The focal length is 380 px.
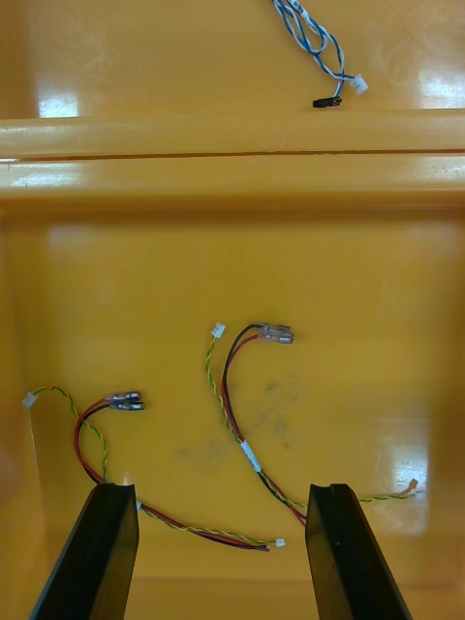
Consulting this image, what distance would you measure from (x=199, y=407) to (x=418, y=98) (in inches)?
8.66

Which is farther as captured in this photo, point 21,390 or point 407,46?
point 21,390

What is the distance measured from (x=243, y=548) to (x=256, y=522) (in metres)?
0.02

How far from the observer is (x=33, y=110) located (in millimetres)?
212

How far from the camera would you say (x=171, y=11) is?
0.20m

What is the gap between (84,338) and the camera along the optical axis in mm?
241

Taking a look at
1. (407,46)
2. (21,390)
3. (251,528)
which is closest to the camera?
(407,46)

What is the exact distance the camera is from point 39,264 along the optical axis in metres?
0.23

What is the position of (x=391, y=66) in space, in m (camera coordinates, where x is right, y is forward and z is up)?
(0.089, 0.201, 0.130)

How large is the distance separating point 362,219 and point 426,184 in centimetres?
6.5

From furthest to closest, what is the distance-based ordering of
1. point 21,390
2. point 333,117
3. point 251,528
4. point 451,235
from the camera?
point 251,528 > point 21,390 > point 451,235 > point 333,117

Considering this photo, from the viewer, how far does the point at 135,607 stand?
270mm

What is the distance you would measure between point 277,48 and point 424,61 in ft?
0.26

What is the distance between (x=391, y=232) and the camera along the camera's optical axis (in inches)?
8.72

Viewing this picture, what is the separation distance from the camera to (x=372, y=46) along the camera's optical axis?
199mm

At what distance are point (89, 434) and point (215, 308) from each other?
122 millimetres

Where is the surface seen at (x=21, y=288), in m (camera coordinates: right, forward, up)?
(-0.125, 0.235, 0.013)

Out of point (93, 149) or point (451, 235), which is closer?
point (93, 149)

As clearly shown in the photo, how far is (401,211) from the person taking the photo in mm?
219

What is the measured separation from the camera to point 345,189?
15.6cm

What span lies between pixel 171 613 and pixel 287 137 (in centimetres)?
31.2

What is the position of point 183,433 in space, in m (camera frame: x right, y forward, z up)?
(-0.027, 0.254, -0.082)
